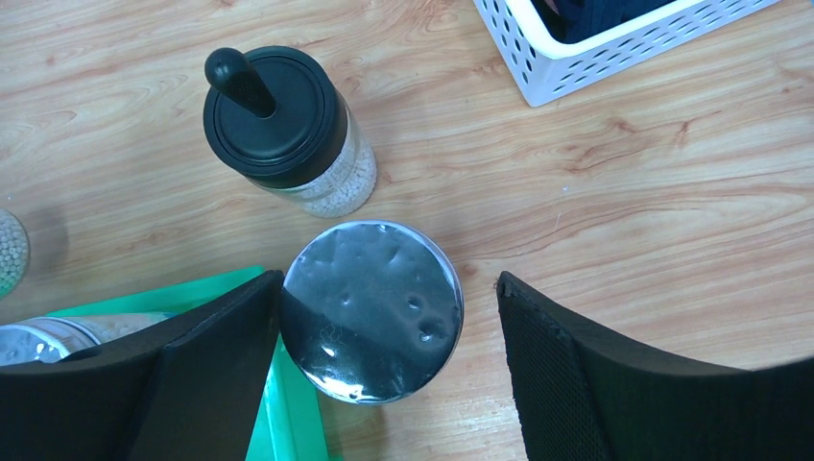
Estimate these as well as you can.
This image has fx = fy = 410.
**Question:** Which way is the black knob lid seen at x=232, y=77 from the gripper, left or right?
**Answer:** left

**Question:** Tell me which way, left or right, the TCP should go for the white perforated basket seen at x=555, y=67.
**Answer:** right

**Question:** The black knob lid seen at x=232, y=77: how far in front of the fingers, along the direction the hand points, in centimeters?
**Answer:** 5.4

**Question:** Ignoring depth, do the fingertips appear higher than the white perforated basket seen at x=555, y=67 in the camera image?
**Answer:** no

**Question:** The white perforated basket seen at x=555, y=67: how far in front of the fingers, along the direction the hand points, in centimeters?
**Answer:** 12.5

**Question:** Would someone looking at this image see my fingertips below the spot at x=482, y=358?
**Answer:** no

